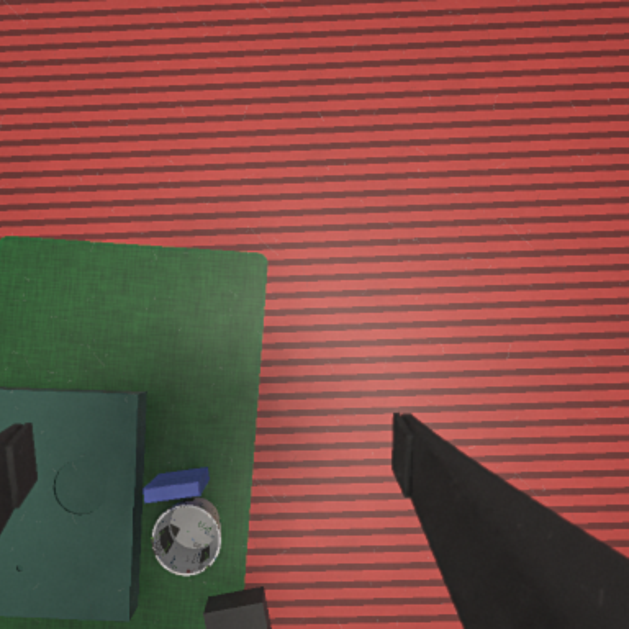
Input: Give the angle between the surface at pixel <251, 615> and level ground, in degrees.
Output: 1°
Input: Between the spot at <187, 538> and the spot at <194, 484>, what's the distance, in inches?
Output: 3 inches
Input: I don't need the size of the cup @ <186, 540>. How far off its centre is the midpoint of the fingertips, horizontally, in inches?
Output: 5 inches
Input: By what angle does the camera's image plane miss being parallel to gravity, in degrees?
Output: 85°
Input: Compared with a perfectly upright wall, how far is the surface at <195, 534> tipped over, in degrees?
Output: 90°
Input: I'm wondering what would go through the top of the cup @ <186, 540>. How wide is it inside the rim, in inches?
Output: 2 inches
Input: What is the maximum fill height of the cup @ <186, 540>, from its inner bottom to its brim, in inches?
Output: 2 inches
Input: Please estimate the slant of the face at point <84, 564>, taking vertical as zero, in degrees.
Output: 90°
